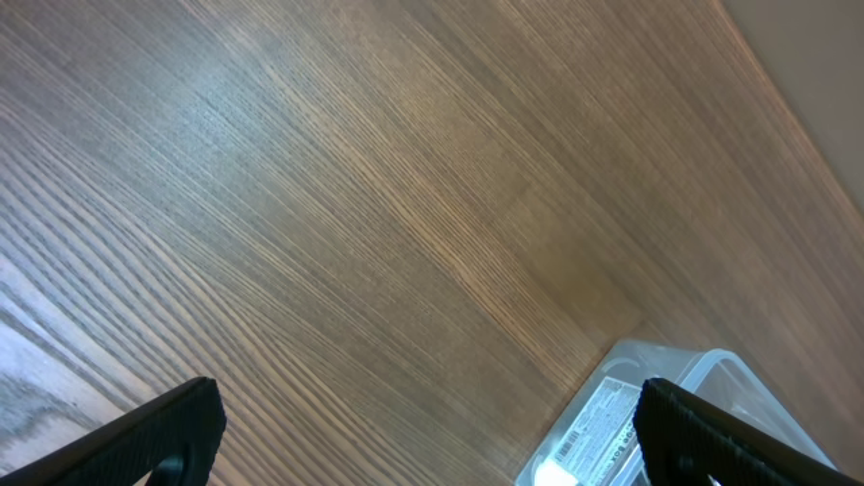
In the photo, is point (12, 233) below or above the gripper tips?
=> above
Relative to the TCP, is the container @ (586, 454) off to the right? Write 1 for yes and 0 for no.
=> 1
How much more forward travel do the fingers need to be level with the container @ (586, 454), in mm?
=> 143 mm
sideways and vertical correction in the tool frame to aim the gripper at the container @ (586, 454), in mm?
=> right 110 mm and down 199 mm
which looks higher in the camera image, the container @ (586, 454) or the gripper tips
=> the gripper tips
